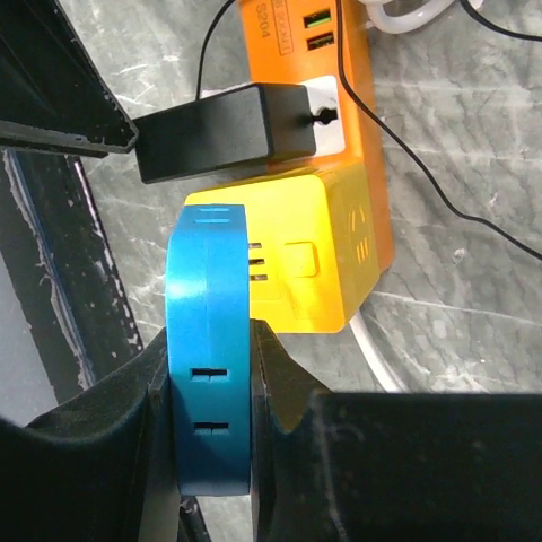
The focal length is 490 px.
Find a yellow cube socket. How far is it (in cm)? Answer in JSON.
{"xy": [313, 254], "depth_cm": 17.5}
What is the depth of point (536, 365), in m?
0.233
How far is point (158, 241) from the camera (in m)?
0.327
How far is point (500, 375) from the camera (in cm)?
24.2
